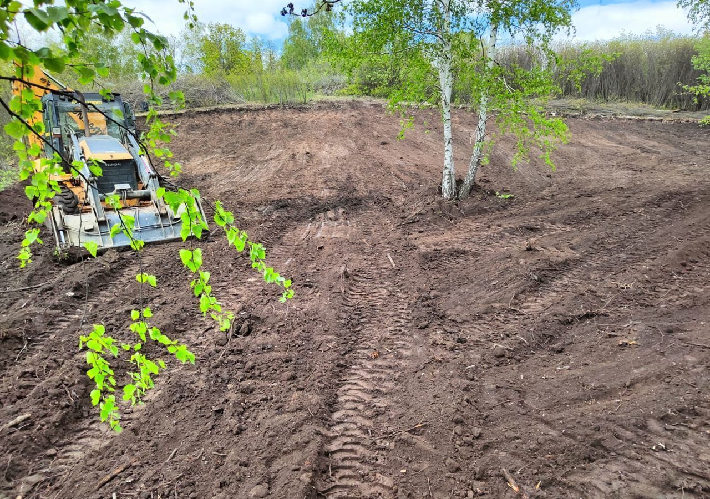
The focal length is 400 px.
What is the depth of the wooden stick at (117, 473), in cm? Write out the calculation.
Edge pixels: (95, 488), (136, 458)
True span: about 38.0 cm
Span in pixels = sqrt((136 - 95)^2 + (488 - 458)^2) = 51 px
Depth = focal length * true span / span in pixels = 400 * 38.0 / 51 = 298.0 cm
